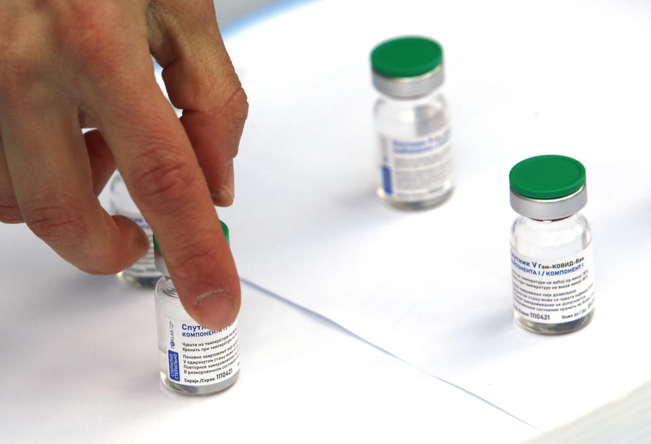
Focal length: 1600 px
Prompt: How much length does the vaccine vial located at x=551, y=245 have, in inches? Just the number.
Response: 2

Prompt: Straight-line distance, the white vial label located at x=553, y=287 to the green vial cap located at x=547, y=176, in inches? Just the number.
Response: 1

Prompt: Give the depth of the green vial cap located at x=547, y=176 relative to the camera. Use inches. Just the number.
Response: 17

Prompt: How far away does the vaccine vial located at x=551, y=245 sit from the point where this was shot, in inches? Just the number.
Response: 17

